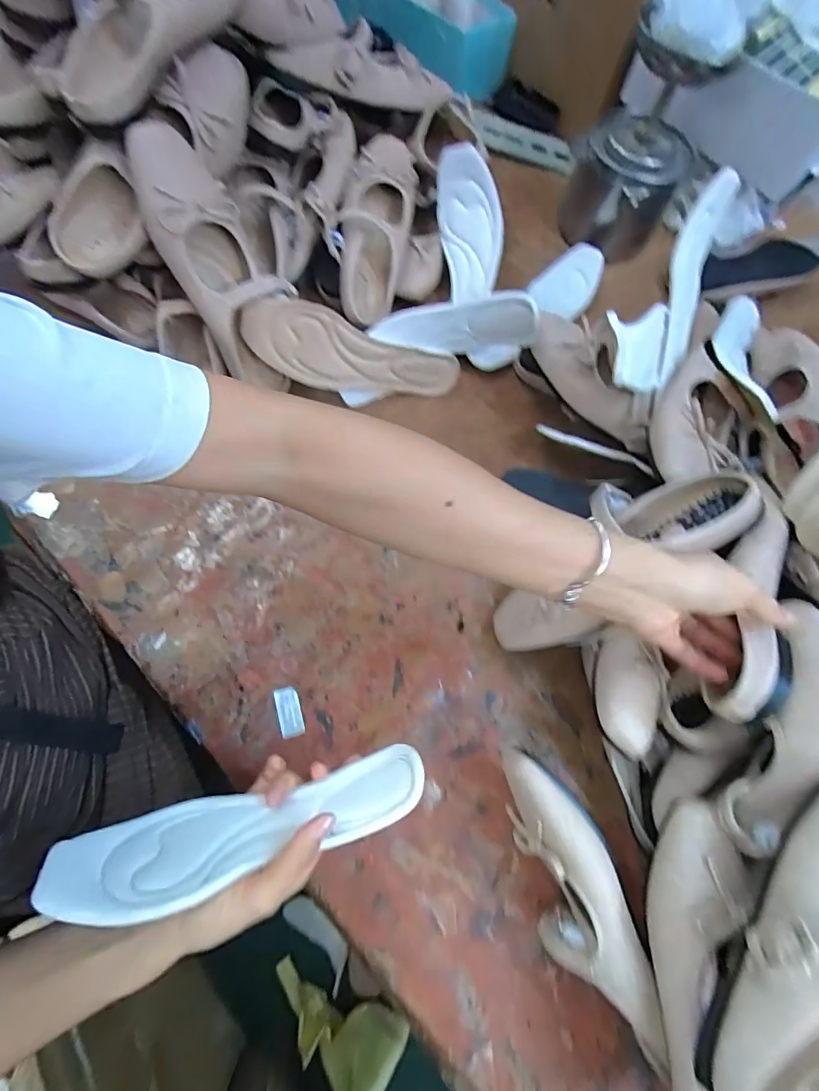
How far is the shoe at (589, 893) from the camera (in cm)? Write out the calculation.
Edges: (540, 764), (653, 1069)
Physical size across the view ≈ 24.7 cm
Size in pixels = √((653 - 540)² + (1069 - 764)²) = 325 px
Focal length ≈ 470 px
Distance = focal length · physical size / size in pixels = 470 · 24.7 / 325 = 35.7 cm
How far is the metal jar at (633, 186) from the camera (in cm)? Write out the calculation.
Edges: (664, 122), (603, 258)
Physical size across the view ≈ 19.9 cm
Size in pixels = √((664 - 603)² + (258 - 122)²) = 149 px
Distance = focal length · physical size / size in pixels = 470 · 19.9 / 149 = 62.8 cm
